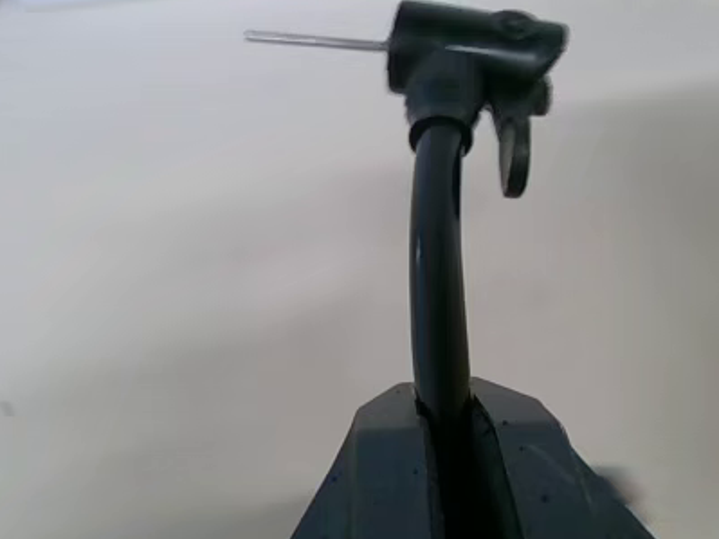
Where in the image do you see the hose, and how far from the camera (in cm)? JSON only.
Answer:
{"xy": [438, 283], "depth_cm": 8.9}

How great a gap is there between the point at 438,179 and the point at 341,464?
0.044m

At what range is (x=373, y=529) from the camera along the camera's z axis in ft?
0.202

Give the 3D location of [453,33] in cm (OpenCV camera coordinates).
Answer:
(1.5, -3.8, 11.7)

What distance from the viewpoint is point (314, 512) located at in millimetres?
68

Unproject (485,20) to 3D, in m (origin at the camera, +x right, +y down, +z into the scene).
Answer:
(0.020, -0.040, 0.117)

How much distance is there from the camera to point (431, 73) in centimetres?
11.4

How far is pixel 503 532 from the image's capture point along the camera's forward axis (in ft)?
0.207

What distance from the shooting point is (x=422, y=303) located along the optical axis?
0.291ft

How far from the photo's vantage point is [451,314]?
0.087 m

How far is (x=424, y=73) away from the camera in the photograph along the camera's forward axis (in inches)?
4.55

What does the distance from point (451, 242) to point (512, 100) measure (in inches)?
1.32

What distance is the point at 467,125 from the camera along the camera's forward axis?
0.108 metres
